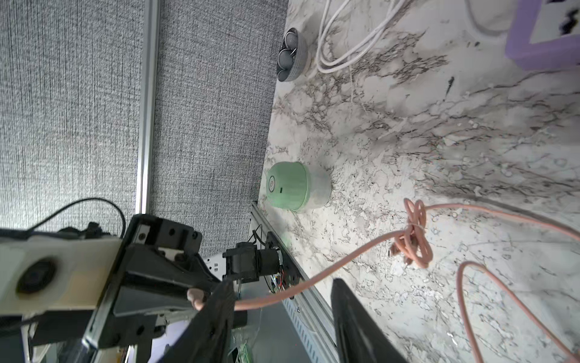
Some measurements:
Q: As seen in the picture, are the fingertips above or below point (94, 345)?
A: Above
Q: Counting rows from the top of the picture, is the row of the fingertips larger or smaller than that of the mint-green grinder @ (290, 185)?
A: Larger
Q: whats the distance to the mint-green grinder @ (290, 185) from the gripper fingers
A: Around 26.9 cm
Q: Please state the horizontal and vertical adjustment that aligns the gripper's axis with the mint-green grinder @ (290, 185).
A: Right 1.1 cm and down 8.7 cm
